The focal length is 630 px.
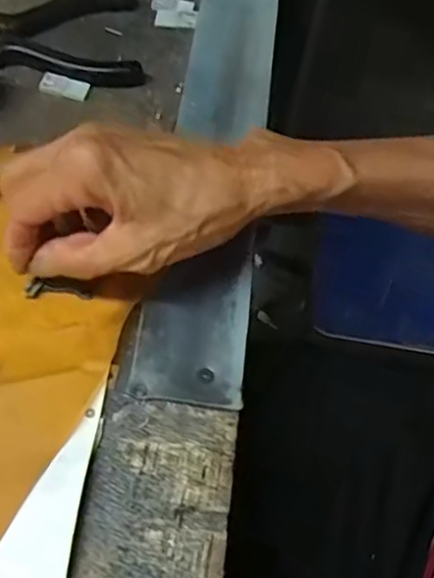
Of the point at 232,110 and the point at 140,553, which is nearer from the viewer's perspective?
the point at 140,553

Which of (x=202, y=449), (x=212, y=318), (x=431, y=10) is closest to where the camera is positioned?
(x=202, y=449)

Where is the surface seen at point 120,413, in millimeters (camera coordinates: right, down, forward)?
(-43, 55, 275)

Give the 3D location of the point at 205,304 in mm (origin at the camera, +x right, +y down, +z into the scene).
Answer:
(-6, 7, 301)

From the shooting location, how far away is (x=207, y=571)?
244mm

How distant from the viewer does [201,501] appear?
25.8 centimetres

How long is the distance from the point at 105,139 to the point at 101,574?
0.170 metres

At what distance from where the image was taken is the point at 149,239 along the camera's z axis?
256 mm

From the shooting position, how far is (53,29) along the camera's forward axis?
41.3 cm

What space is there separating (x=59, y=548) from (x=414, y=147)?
0.766 ft

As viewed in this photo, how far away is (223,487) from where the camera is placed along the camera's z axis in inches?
10.34

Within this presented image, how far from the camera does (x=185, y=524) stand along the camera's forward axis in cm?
25.2

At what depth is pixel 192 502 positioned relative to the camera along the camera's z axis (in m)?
0.257

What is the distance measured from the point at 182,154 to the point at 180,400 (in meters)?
0.106

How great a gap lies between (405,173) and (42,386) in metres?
0.189

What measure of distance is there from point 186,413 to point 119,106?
0.205 m

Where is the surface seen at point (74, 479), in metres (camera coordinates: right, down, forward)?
(-0.059, 0.078, 0.254)

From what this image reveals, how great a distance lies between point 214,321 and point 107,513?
98 millimetres

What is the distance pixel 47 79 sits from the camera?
15.22 inches

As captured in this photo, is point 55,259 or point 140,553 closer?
point 140,553

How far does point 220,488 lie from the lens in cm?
26.2

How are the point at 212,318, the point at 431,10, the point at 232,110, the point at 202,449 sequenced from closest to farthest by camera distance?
1. the point at 202,449
2. the point at 212,318
3. the point at 232,110
4. the point at 431,10
